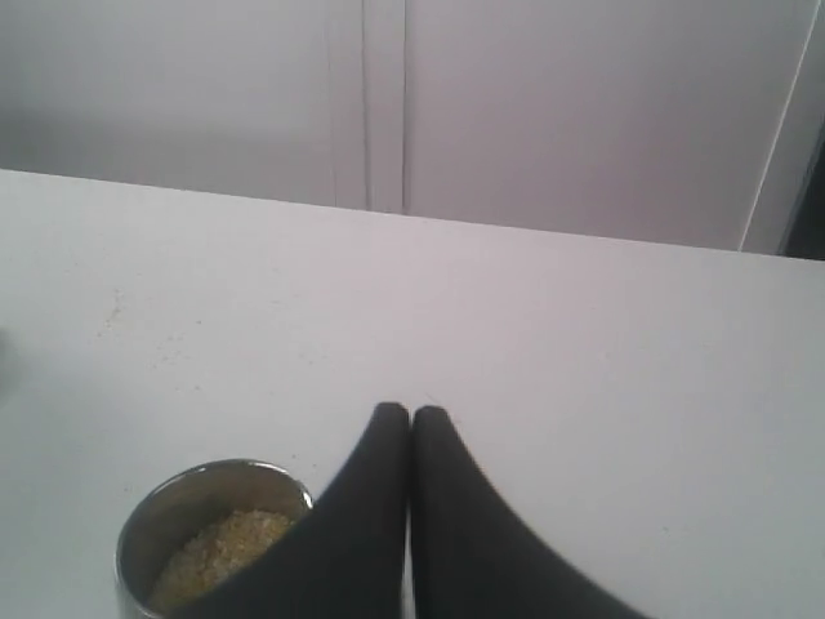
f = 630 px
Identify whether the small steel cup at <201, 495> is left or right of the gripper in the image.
left
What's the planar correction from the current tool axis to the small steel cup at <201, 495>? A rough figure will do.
0.08 m to the left, 0.09 m down.
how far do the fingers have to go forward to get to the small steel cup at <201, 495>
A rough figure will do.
Roughly 0.11 m.
